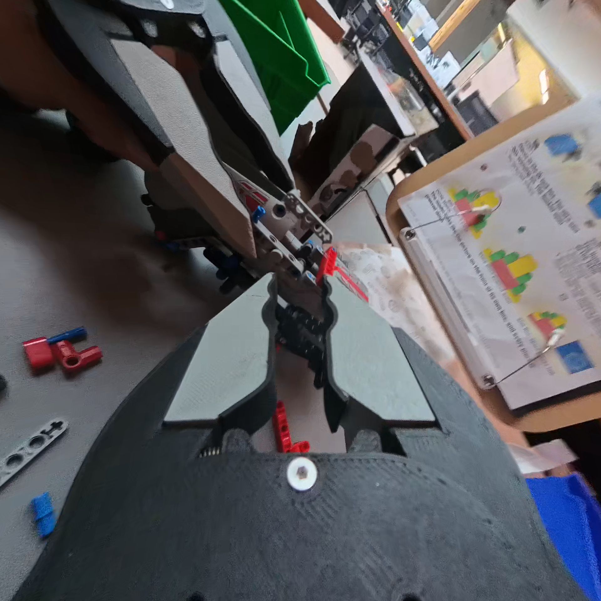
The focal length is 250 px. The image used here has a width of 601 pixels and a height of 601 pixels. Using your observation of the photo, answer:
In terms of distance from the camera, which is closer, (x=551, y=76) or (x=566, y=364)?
(x=566, y=364)

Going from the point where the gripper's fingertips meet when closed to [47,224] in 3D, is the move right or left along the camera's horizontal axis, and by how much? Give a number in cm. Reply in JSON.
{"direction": "left", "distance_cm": 15.1}

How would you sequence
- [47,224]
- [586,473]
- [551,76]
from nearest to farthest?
[47,224] < [586,473] < [551,76]

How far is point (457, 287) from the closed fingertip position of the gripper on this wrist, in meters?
0.24

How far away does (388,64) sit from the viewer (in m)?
3.25

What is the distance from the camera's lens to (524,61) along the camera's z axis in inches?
180.26

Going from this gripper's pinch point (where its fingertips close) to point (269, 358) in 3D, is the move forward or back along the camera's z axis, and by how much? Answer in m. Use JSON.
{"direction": "back", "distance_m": 0.072}

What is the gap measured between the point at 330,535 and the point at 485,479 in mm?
35

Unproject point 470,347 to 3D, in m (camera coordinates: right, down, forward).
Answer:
(0.192, 0.054, 0.286)

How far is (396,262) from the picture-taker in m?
0.38

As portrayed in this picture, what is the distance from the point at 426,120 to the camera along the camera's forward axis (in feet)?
1.15

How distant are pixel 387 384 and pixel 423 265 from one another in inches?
10.69

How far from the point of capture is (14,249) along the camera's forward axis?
0.14m

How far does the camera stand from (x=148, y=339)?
15.9cm

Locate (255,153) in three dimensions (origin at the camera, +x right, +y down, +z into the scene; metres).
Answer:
(-0.029, -0.095, 0.163)

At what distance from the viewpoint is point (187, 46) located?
0.13m

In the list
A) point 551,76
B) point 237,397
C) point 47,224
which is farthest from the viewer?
point 551,76

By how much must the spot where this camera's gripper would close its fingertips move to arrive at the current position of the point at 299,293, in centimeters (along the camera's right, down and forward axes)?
(-0.1, 1.0, 1.3)

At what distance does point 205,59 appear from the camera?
0.14 meters

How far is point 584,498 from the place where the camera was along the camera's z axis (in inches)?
9.81

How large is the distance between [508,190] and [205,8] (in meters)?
0.34

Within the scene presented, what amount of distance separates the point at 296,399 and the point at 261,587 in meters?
0.17

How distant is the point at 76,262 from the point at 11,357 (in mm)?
59

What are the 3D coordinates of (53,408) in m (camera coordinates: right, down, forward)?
(-0.120, 0.052, 0.122)

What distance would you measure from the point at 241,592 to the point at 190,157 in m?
0.14

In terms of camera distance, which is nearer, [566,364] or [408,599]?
[408,599]

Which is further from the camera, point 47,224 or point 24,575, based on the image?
point 47,224
